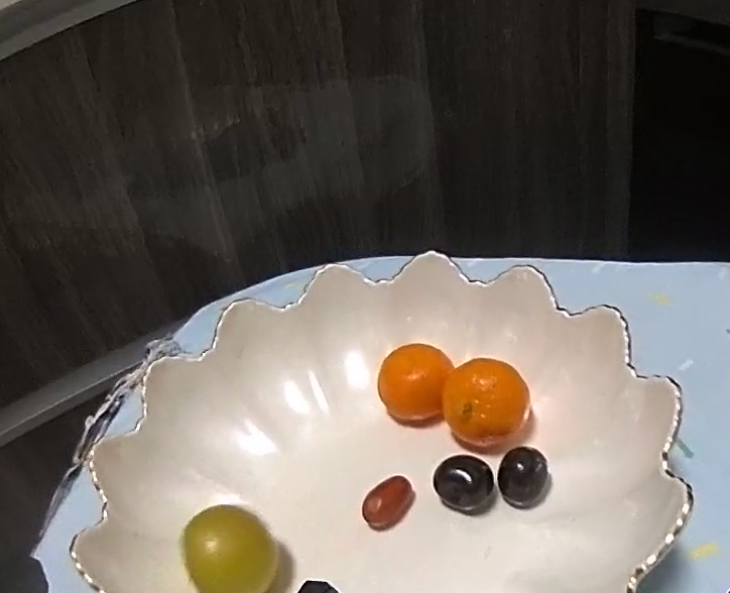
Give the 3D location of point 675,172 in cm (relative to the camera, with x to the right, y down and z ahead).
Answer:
(31.8, -14.3, 59.5)

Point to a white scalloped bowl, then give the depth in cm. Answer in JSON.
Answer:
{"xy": [282, 421], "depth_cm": 36.6}

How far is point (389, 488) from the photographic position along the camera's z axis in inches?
11.66

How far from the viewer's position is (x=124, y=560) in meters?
0.26

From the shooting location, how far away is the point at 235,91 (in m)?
0.53

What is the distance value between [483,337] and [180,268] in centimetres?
34.9

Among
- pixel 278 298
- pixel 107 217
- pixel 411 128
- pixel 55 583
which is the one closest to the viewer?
pixel 55 583

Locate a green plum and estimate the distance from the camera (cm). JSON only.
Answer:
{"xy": [229, 559], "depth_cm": 24.9}

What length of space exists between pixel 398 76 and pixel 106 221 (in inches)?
11.82

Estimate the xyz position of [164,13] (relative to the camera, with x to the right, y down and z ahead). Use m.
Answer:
(-0.183, -0.244, 0.476)

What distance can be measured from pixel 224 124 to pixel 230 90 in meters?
0.03

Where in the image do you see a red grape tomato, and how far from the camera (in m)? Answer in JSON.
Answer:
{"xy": [390, 503], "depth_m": 0.292}

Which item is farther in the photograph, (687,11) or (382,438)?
(687,11)

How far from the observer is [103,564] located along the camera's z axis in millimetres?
247

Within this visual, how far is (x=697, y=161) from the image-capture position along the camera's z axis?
557 millimetres

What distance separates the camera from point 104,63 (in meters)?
0.48

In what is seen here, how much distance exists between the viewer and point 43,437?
60.2 centimetres

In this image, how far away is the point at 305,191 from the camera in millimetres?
603

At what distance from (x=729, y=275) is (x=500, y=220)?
1.034 feet

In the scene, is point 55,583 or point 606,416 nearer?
point 606,416
